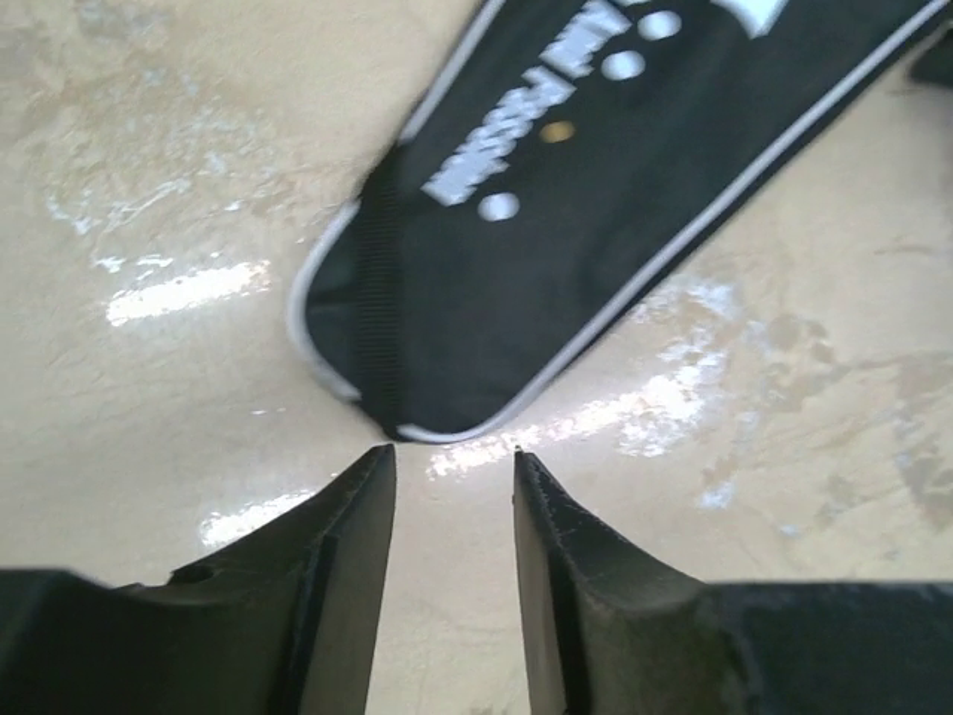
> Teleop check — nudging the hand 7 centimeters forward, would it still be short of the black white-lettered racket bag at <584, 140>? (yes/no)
yes
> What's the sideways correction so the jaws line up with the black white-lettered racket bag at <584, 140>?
5.1 centimeters to the right
